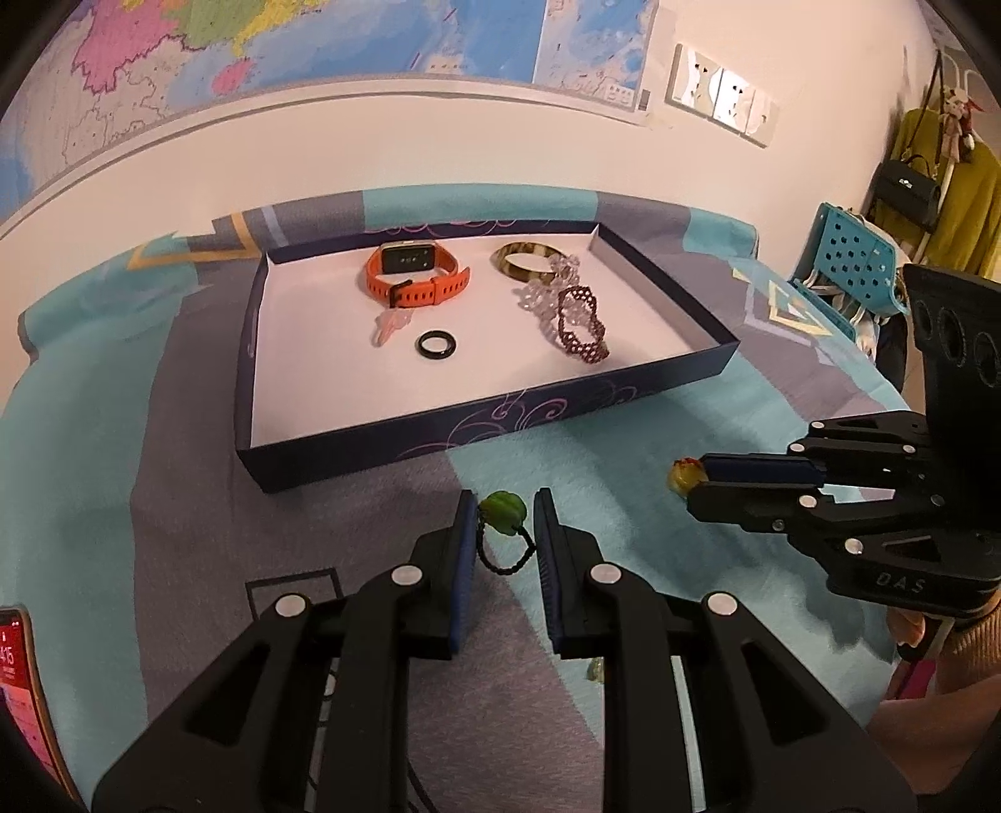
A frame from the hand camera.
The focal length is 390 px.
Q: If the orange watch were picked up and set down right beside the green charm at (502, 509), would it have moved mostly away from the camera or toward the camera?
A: toward the camera
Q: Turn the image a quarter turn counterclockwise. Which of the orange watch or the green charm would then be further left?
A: the orange watch
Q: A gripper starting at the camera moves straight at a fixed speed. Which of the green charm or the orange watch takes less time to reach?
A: the green charm
